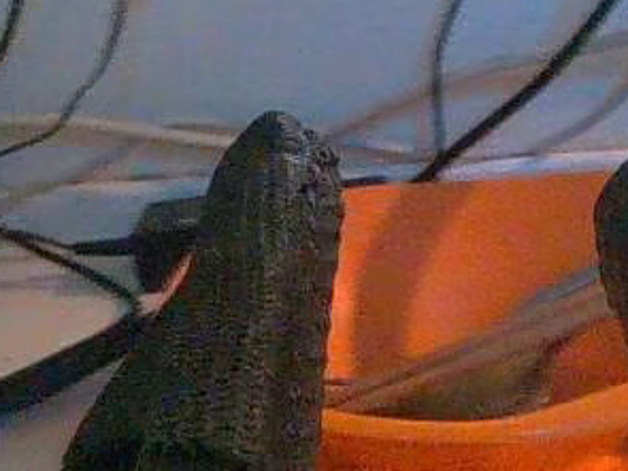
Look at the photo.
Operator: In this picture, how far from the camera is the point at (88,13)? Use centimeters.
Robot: 45.7 centimeters
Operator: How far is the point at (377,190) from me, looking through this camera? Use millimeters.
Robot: 359 millimeters
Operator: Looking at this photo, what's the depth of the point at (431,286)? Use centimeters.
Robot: 34.2 centimeters
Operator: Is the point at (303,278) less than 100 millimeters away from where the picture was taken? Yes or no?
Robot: Yes
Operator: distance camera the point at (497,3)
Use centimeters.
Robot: 42.3 centimeters
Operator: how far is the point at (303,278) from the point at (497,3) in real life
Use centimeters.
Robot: 37.5 centimeters
